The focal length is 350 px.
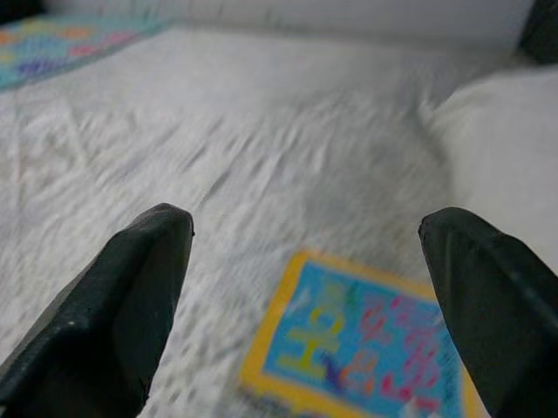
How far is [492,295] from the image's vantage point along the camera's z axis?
70mm

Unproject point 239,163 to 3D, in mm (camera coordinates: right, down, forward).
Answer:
(-66, -67, 575)

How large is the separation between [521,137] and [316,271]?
0.853ft

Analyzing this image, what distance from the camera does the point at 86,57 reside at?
3.414ft

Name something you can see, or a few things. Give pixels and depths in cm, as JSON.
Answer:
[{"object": "book", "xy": [366, 347], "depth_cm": 32.1}]

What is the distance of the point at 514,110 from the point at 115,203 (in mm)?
522

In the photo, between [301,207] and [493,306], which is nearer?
[493,306]

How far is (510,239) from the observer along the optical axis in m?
0.075

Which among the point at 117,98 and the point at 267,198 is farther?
the point at 117,98

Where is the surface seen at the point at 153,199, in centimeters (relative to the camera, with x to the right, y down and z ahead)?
(-17.6, -0.7, 49.0)

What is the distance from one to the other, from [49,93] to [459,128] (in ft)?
2.864

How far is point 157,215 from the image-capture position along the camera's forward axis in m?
0.085

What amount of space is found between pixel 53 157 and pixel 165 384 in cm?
46.8

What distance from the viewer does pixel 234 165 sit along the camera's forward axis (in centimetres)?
57.0

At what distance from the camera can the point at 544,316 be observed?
0.059 m

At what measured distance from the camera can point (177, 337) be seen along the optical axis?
32.4cm

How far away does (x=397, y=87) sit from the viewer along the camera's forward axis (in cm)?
87.4

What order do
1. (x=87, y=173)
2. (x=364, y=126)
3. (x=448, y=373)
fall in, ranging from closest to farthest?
(x=448, y=373) → (x=87, y=173) → (x=364, y=126)
